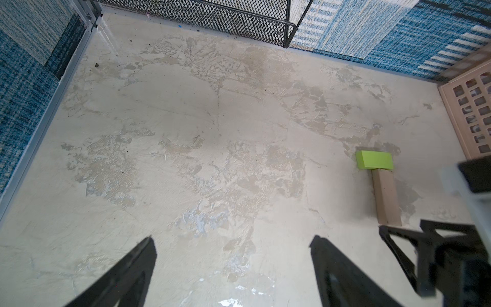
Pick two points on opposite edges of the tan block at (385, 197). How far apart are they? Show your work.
True size ≈ 3.7 cm
Edges: (375, 199), (397, 196)
Size in the image = sqrt((397 - 375)^2 + (199 - 196)^2) = 22 px
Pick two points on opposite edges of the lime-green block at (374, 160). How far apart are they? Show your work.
True size ≈ 6.7 cm
Edges: (356, 160), (392, 160)
Size in the image = 392 - 356 = 36 px
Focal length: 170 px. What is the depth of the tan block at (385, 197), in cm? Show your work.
Depth = focal length * true size / size in the image = 170 * 3.7 / 22 = 28.6 cm
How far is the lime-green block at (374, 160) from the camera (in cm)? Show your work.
Depth = focal length * true size / size in the image = 170 * 6.7 / 36 = 31.6 cm
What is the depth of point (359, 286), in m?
0.062
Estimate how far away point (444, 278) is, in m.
0.170
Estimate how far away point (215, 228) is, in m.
0.255
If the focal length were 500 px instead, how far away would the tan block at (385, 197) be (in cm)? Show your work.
Depth = focal length * true size / size in the image = 500 * 3.7 / 22 = 84.1 cm
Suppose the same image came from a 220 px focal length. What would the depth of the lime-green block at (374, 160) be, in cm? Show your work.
Depth = focal length * true size / size in the image = 220 * 6.7 / 36 = 40.9 cm
